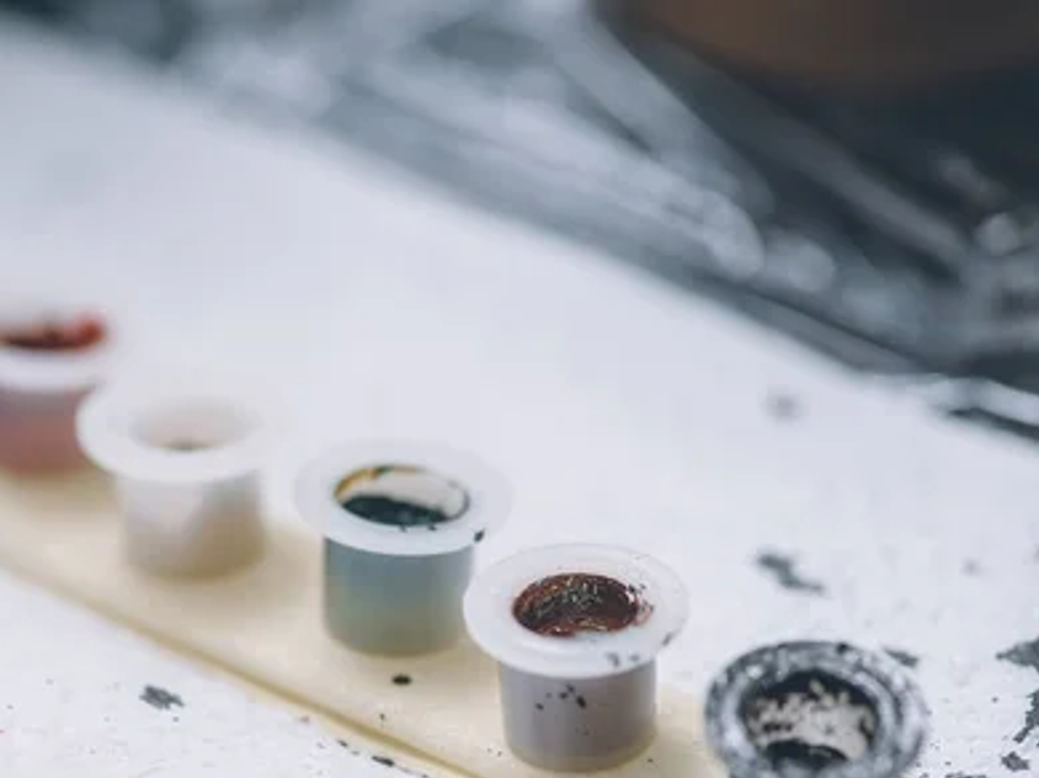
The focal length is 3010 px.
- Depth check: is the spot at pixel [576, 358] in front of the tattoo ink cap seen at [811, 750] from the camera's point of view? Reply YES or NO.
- NO
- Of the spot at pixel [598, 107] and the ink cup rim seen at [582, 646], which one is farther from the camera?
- The spot at pixel [598, 107] is deeper.
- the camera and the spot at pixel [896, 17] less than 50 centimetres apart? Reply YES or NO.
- YES
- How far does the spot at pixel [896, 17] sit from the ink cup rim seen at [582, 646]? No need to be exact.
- Around 9 centimetres.
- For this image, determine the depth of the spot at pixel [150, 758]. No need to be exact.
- The spot at pixel [150, 758] sits about 19 centimetres away.
